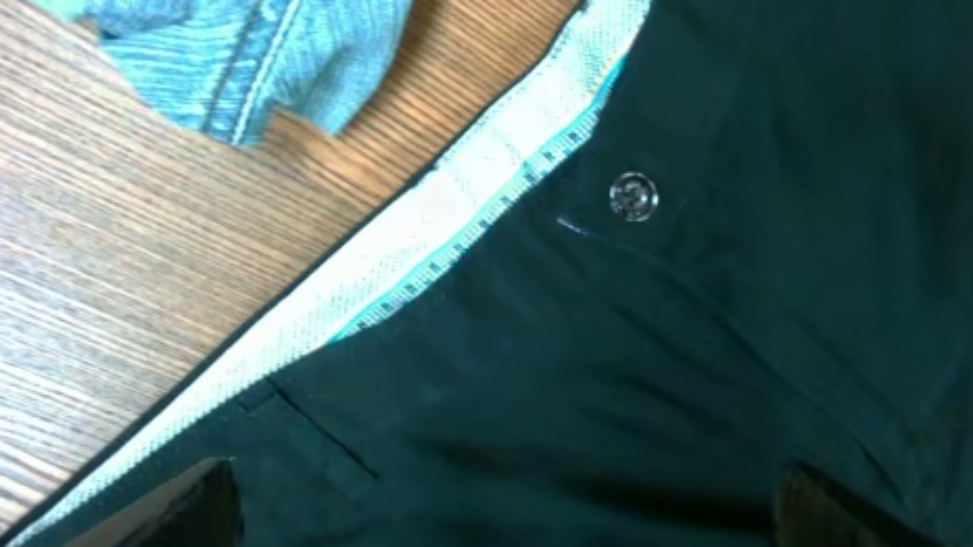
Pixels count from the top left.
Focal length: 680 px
Tell me whether the small snap button at pixel (633, 199) sits left of the fingers.
Options: No | Yes
=> No
Range to the small snap button at pixel (633, 199)?
Options: 0.056 metres | 0.111 metres | 0.219 metres | 0.432 metres
=> 0.219 metres
